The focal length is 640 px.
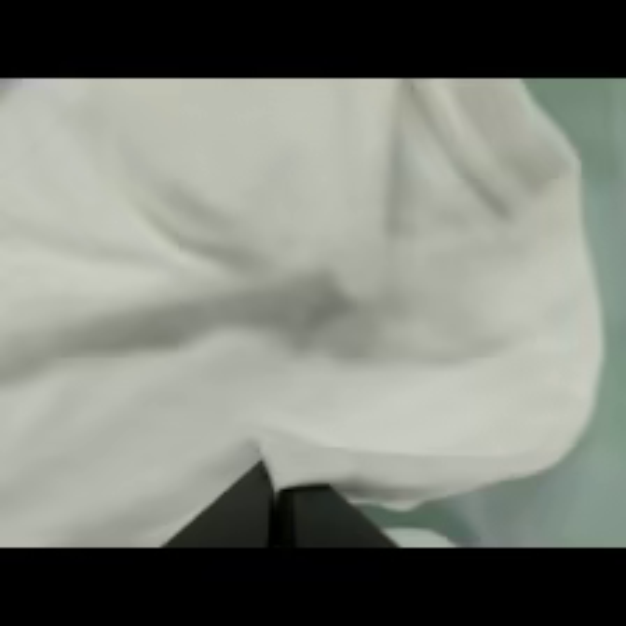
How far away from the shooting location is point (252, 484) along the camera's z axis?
0.549ft

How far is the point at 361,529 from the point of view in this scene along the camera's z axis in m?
0.139

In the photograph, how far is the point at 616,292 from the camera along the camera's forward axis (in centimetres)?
21.9

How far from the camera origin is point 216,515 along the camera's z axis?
147mm
